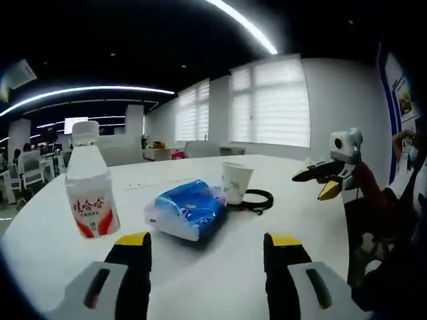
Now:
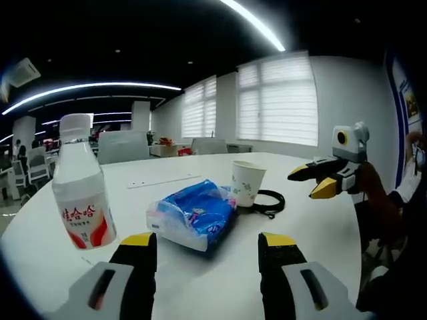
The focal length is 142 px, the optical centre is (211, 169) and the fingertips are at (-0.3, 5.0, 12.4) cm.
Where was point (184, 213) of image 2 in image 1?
[178, 207]
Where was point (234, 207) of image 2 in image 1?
[224, 203]
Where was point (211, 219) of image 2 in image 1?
[202, 213]
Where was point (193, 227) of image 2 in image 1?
[187, 220]
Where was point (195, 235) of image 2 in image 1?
[188, 226]
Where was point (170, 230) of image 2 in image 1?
[166, 223]
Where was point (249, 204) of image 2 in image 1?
[238, 201]
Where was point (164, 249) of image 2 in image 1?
[160, 241]
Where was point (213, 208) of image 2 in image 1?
[204, 204]
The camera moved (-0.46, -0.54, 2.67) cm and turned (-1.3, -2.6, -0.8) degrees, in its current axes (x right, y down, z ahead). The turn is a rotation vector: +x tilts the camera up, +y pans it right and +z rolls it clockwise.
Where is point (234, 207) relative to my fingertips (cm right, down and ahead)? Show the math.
Match in image 1: (224, 203)
Lens distortion: small
Without the rotation = (224, 203) rotated by (1.3, 2.6, 0.8) degrees = (230, 200)
Disparity in y = 200 − 207 = -7 px, too small to triangulate
Estimated depth ≈ 24.4 cm
Right of the camera ≈ 4.1 cm
Down from the camera ≈ 6.8 cm
From the fingertips = (right, down, depth) − fingertips = (4.1, 6.8, 24.4) − (-0.3, 5.0, 12.4) = (4.4, 1.8, 12.0) cm
Between the fingers? no
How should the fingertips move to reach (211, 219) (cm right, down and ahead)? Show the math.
Match in image 1: (202, 213)
Lens distortion: small
Without the rotation = (202, 213) rotated by (1.3, 2.6, 0.8) degrees = (208, 209)
Disparity in y = 209 − 219 = -10 px
Pixels from centre = 209 − 169 = 40 px
Depth = (focal length × move down − pixels from centre × move ahead) ÷ disparity = (142 × (-0.54) − 40 × 2.67) ÷ (-10) = (-76.68 − 106.8) ÷ (-10) = -183.48 ÷ (-10) = 18.3 cm
Right of the camera ≈ -0.1 cm
Down from the camera ≈ 6.8 cm
From the fingertips = (right, down, depth) − fingertips = (-0.1, 6.8, 18.3) − (-0.3, 5.0, 12.4) = (0.2, 1.8, 5.9) cm
Between the fingers? no
